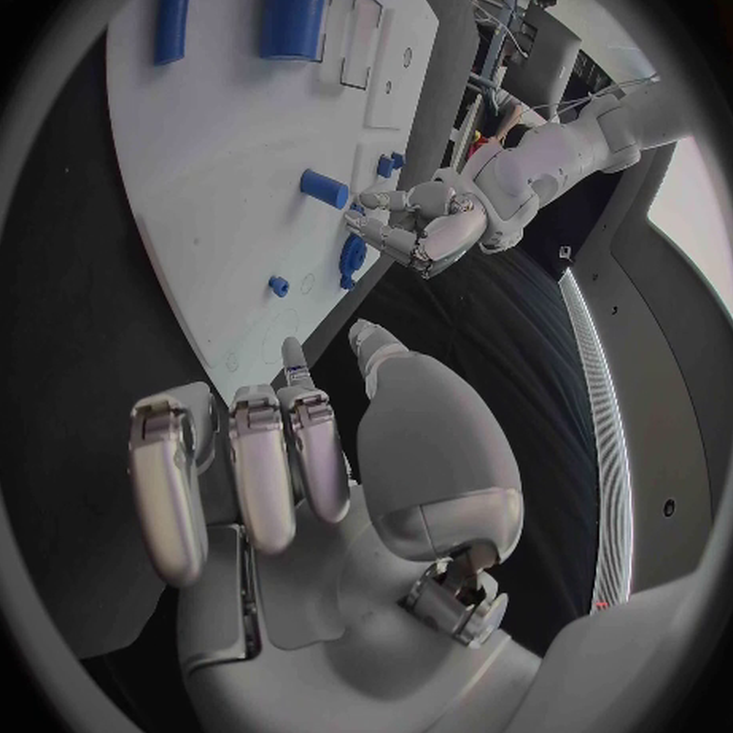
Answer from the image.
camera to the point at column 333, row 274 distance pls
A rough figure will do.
The camera is 29 centimetres from the point at column 333, row 274.
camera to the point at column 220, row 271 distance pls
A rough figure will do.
The camera is 11 centimetres from the point at column 220, row 271.
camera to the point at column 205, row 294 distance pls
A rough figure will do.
The camera is 11 centimetres from the point at column 205, row 294.
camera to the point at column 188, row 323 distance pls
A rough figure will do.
The camera is 10 centimetres from the point at column 188, row 323.
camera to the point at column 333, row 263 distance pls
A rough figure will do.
The camera is 27 centimetres from the point at column 333, row 263.
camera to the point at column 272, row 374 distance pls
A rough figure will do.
The camera is 25 centimetres from the point at column 272, row 374.
